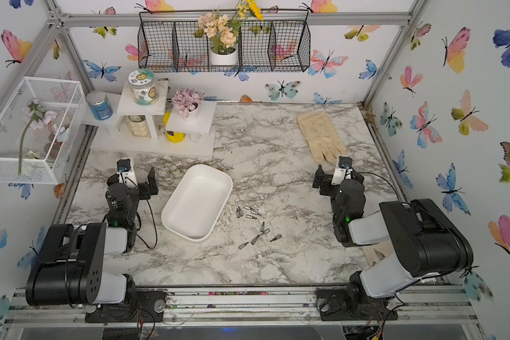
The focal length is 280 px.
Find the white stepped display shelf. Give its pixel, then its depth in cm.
(156, 128), 104.8 cm
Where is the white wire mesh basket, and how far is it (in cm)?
(33, 130), 75.7 cm
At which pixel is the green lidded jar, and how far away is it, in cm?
(144, 92), 86.5 cm
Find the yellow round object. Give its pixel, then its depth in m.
(175, 137), 1.059 m
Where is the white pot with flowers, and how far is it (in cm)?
(222, 29), 82.7 cm
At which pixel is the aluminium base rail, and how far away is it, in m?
(221, 307), 0.763 m
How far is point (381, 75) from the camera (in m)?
1.138
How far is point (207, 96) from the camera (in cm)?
126.8
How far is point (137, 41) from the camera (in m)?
0.898
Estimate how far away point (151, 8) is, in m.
0.958
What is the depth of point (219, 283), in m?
0.796
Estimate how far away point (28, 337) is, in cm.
72.6
